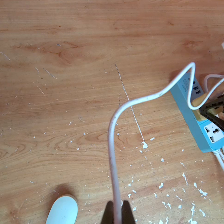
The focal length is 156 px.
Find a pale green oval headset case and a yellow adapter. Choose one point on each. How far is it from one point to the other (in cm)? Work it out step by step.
Pale green oval headset case: at (61, 218), depth ≈ 23.3 cm
Yellow adapter: at (197, 102), depth ≈ 30.3 cm
Offset across the image ≈ 29.5 cm
Depth offset = 30.3 − 23.3 = 7.0 cm
Straight-line distance = √(offset across the image² + depth offset²) = √(29.5² + 7.0²) = 30.3 cm
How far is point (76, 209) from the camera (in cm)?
24.1
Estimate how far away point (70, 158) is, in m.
0.281
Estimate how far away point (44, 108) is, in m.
0.295
